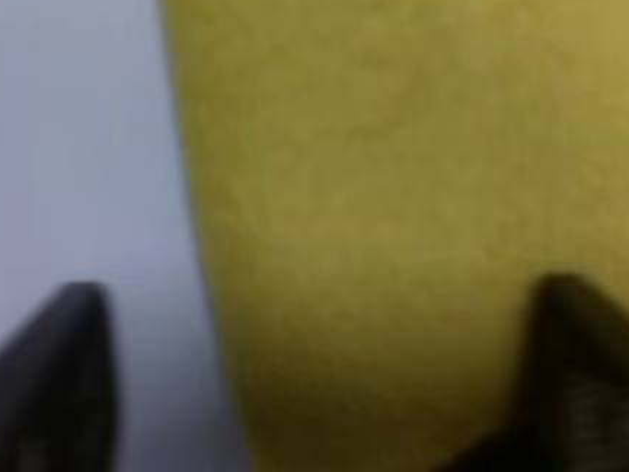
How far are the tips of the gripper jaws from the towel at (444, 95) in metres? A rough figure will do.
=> 0.04m.
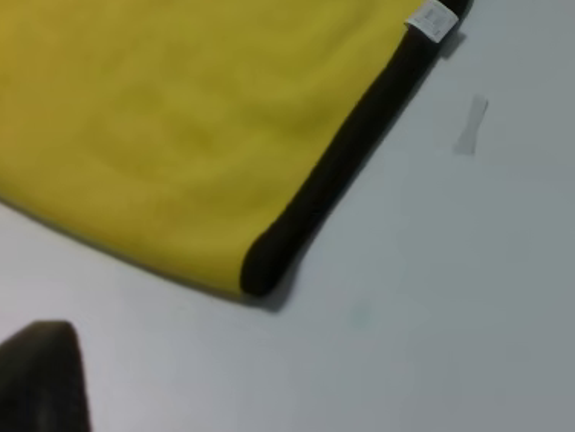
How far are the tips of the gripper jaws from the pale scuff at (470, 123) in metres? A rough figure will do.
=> 0.37m.
